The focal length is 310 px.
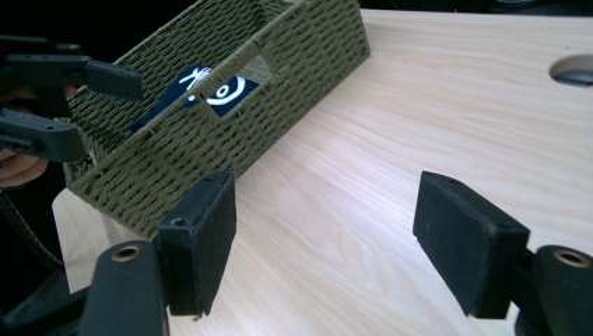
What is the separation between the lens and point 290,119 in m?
0.390

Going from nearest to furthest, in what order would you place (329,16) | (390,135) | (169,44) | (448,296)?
(448,296) < (390,135) < (329,16) < (169,44)

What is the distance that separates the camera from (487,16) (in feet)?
1.273

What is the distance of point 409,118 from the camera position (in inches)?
13.03

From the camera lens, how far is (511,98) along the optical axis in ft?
0.976

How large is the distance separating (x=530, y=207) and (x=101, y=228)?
496mm

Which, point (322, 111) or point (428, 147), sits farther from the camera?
point (322, 111)

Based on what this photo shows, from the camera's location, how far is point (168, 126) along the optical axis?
0.300m

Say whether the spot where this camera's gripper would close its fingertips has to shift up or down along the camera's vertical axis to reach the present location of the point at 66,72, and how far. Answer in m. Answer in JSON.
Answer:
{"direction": "up", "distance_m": 0.078}

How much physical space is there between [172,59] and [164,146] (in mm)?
275

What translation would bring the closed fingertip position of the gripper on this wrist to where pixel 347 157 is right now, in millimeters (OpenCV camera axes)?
(47, -18, 217)

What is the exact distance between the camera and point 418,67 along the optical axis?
0.377 m

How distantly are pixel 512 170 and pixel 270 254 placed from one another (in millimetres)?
224

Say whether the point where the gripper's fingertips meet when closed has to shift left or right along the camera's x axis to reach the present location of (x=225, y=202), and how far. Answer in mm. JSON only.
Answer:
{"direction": "left", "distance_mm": 29}

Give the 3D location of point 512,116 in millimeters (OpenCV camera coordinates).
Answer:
(204, -48, 284)

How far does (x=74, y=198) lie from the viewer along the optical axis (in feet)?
1.660

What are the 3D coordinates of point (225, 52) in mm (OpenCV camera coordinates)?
(-131, -215, 565)

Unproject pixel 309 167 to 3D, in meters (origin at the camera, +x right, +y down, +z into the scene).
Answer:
(0.015, -0.001, 0.342)

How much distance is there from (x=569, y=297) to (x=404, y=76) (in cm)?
36.3

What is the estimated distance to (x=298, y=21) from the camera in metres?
0.345

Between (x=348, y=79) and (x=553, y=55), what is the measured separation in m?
0.220

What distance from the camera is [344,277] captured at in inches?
9.88

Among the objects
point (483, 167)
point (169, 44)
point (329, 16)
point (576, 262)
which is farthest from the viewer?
point (169, 44)

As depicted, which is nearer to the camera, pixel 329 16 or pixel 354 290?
pixel 354 290

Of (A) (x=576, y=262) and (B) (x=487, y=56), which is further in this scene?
(B) (x=487, y=56)

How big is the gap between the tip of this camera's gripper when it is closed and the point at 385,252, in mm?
166

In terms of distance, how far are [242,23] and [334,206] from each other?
1.403ft
